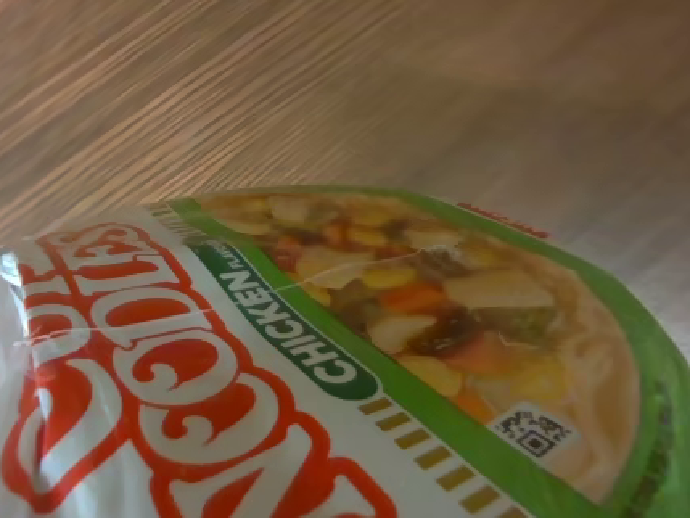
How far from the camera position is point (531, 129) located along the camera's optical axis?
0.22 meters

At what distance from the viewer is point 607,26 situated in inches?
8.82

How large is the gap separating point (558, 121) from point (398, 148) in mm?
69

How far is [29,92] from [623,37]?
0.24 metres

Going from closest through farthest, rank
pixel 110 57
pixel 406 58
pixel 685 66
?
1. pixel 110 57
2. pixel 406 58
3. pixel 685 66

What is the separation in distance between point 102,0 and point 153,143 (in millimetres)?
57

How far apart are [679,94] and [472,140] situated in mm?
94

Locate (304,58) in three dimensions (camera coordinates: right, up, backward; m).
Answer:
(-0.016, 0.078, -0.201)

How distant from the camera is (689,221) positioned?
23.2 centimetres

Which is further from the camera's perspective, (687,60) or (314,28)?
(687,60)

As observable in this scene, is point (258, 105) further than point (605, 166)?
No

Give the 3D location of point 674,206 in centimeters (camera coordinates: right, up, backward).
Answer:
(13.8, 2.2, -23.1)

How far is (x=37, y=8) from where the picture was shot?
18.3 cm

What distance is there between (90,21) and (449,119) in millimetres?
144

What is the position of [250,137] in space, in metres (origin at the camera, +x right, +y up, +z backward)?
(-0.037, 0.047, -0.198)

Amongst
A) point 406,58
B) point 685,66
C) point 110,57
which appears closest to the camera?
point 110,57

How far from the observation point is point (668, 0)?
0.23 meters

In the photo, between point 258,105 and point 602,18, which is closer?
point 258,105

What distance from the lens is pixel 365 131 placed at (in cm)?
20.6

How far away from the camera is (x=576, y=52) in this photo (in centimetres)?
22.2

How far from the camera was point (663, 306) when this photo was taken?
23.0cm

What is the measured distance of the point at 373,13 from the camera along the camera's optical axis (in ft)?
0.68

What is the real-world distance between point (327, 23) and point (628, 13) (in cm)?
12.8
